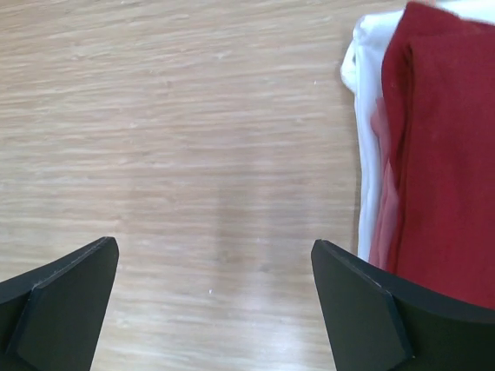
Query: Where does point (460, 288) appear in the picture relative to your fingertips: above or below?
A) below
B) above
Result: A) below
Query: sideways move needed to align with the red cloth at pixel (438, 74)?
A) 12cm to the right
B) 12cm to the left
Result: A) 12cm to the right
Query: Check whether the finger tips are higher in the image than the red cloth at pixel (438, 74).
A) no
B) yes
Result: A) no
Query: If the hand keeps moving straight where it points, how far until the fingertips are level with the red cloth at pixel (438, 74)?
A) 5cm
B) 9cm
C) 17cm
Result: B) 9cm
